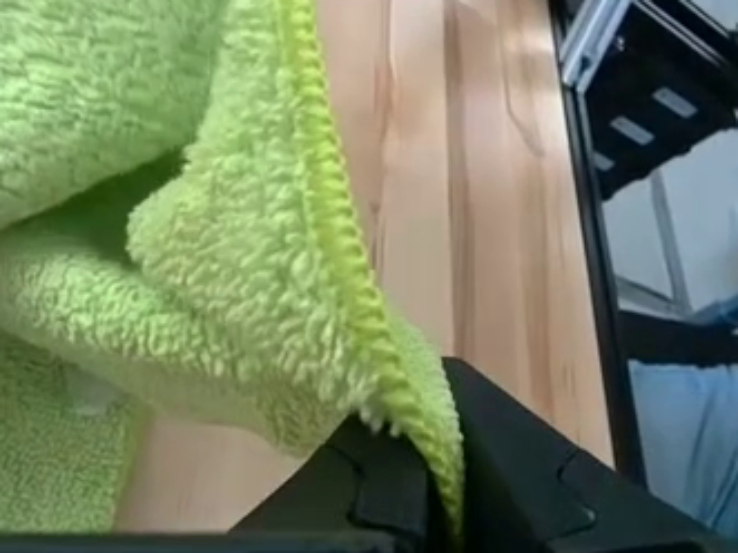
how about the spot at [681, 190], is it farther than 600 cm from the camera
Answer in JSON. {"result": false}
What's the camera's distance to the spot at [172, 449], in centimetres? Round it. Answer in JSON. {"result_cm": 22}
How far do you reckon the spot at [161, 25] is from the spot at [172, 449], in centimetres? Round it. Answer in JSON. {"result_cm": 13}
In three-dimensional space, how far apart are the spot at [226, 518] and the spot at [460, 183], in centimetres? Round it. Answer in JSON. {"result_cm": 20}
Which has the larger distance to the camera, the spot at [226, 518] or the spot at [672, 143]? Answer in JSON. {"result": "spot at [672, 143]"}
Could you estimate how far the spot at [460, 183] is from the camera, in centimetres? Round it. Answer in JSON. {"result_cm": 35}
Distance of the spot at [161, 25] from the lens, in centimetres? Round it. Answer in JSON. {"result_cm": 14}
